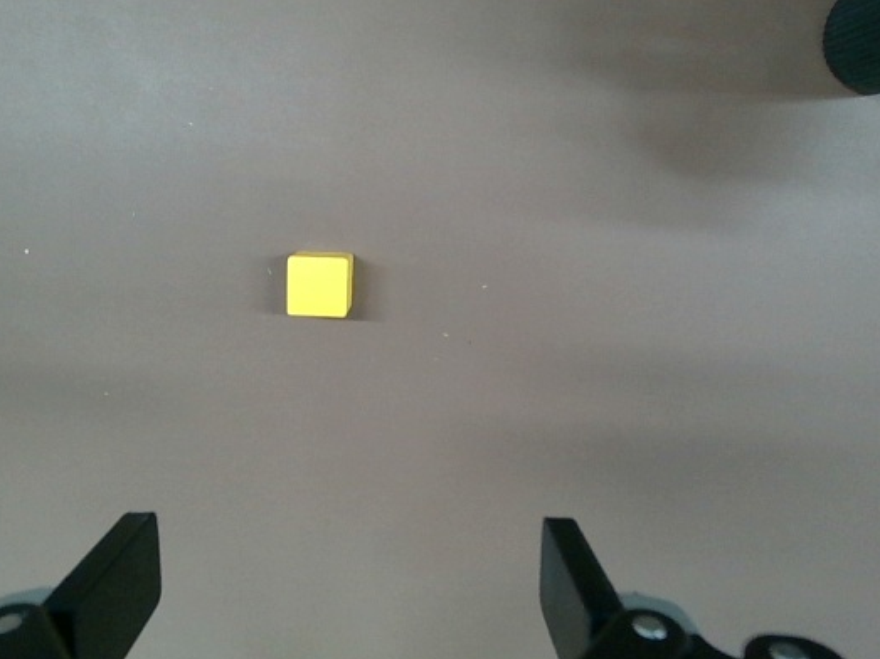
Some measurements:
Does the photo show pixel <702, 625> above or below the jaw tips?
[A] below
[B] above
A
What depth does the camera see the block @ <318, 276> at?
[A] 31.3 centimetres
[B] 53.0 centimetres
B
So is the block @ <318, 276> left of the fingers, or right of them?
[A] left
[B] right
A
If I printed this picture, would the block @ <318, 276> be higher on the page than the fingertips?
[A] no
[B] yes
B
